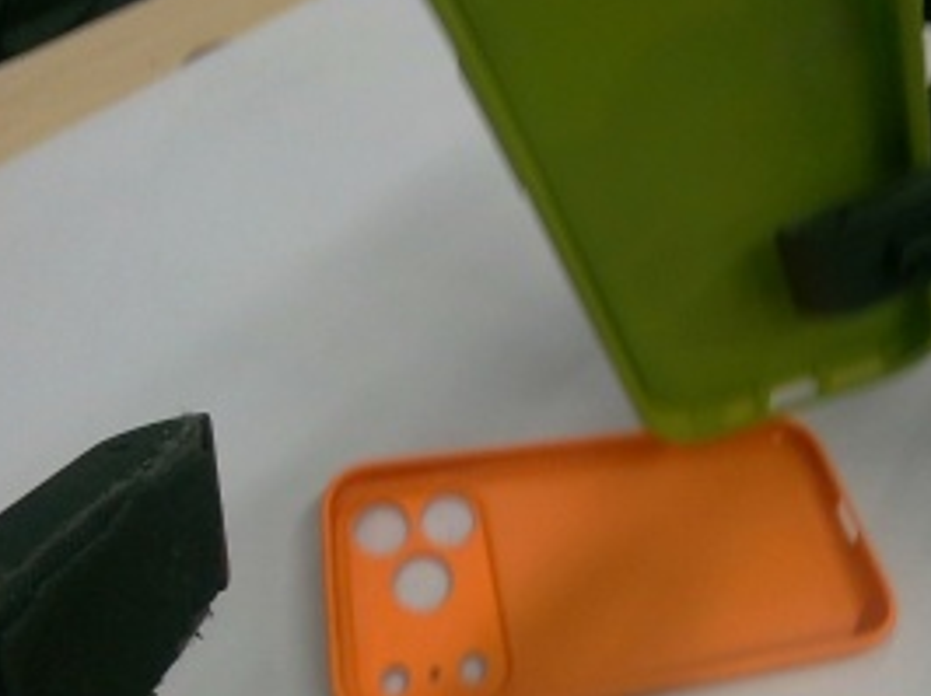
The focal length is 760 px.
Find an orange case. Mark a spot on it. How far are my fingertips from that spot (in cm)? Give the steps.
Where the fingertips would meet: at (589, 442), depth ~ 11.4 cm
Orange case: at (579, 575), depth ~ 21.4 cm
Forward = object depth - fingertip depth = 21.4 - 11.4 = 10.0 cm
Right of the fingertips ~ 0.6 cm
Down from the fingertips ~ 4.4 cm
Distance = sqrt(forward**2 + right**2 + down**2) = sqrt(10.0**2 + 0.6**2 + 4.4**2) = 10.9 cm
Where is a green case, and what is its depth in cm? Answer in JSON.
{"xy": [701, 99], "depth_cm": 14.0}
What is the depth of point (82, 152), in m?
0.30
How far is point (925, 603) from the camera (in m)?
0.22
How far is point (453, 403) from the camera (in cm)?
24.8
